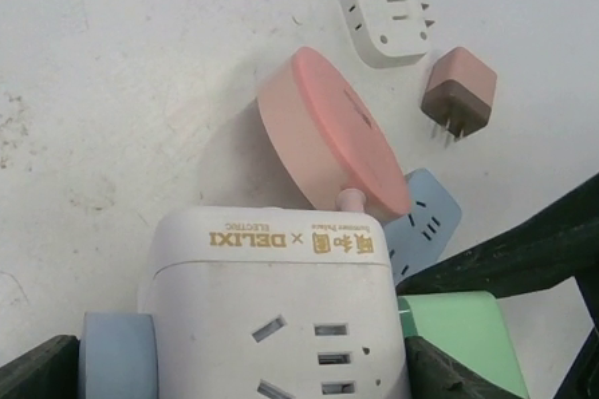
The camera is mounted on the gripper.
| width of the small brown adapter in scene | 5.0 centimetres |
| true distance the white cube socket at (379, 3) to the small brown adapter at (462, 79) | 7.4 centimetres |
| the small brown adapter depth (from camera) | 38.2 centimetres |
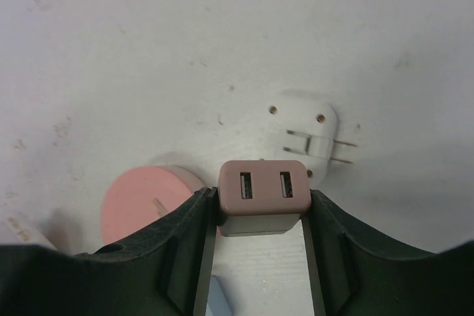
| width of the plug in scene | 3.9 centimetres |
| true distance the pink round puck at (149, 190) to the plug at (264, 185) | 14.2 centimetres |
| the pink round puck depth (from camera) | 23.0 centimetres |
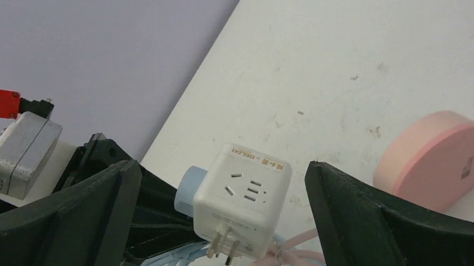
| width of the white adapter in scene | 5.3 centimetres |
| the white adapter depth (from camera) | 19.0 centimetres |
